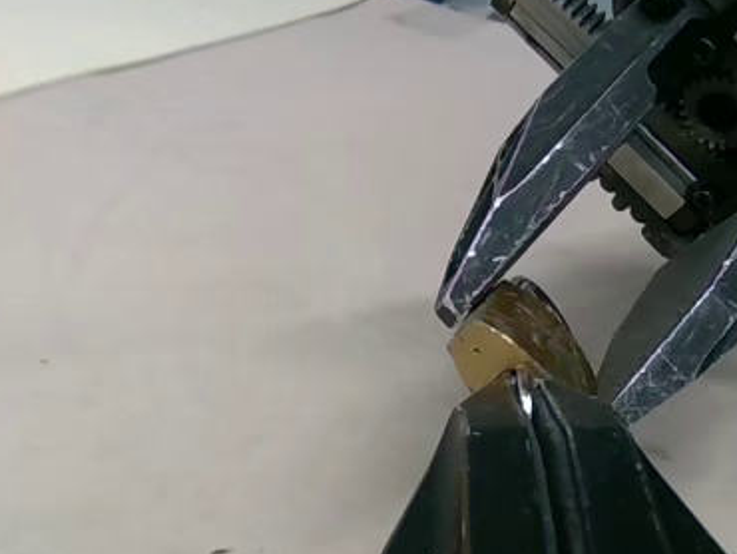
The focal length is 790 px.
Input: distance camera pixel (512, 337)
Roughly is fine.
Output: The estimated depth of pixel (512, 337) from the camera is 0.11 metres.
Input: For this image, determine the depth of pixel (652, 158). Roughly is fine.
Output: The z-distance from the camera to pixel (652, 158) is 0.15 metres.
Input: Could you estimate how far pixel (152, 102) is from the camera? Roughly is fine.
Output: Seen from the camera, pixel (152, 102) lies at a depth of 0.36 metres.
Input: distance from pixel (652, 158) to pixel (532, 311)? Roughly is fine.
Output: Pixel (652, 158) and pixel (532, 311) are 0.05 metres apart.
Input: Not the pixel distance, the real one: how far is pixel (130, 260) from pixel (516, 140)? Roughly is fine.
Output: The direct distance between pixel (130, 260) and pixel (516, 140) works out to 0.15 metres.
